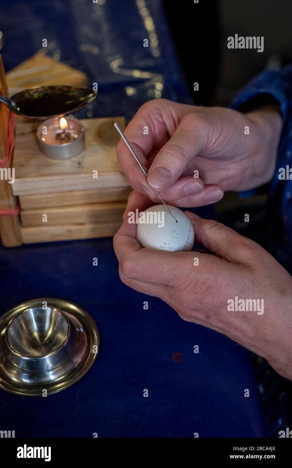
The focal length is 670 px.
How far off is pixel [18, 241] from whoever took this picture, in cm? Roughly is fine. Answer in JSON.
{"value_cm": 58}
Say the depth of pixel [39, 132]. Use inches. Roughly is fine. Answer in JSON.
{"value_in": 22}
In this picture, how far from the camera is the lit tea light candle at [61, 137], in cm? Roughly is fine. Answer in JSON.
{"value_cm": 56}
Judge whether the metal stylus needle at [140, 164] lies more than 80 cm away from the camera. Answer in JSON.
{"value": false}
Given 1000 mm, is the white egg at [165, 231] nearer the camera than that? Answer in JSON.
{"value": true}
